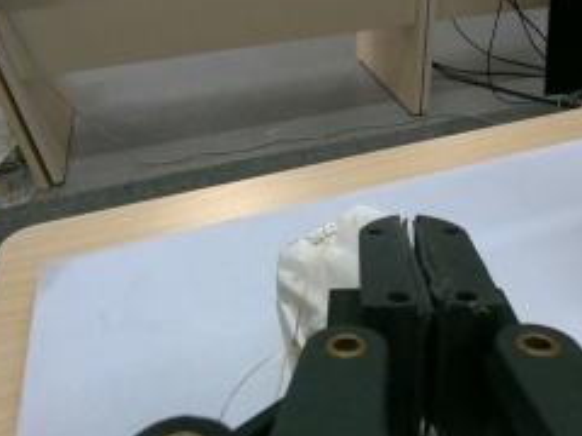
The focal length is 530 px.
The spot at pixel 47,214 or the spot at pixel 541,192, which one's closer? Use a full sentence.
Out of the spot at pixel 541,192 and the spot at pixel 47,214, closest to the camera is the spot at pixel 541,192.

Straight-line distance, the spot at pixel 15,37 to the spot at pixel 73,279, in millimetres? Use a full sentence.
Taking depth into account, the spot at pixel 15,37 and the spot at pixel 73,279 are 1308 millimeters apart.

How long would a straight line from the spot at pixel 95,388 to the spot at pixel 520,185 be, in millimetres? Use a full sentence.
The spot at pixel 95,388 and the spot at pixel 520,185 sit about 301 millimeters from each other.

I need the depth offset of the spot at pixel 447,35 relative to the spot at pixel 95,388, please. Report lengths in millimetres. Use a full sentence.
The additional distance from the camera to the spot at pixel 447,35, beyond the spot at pixel 95,388, is 1790 millimeters.

How far does the camera sit from the spot at pixel 15,37, in millimetres? Use a full sentence.
Looking through the camera, the spot at pixel 15,37 is about 1424 millimeters away.

In this picture, how far from the camera is the spot at pixel 73,279, in millimetres? Use a full sentence.
The range from the camera to the spot at pixel 73,279 is 341 millimeters.

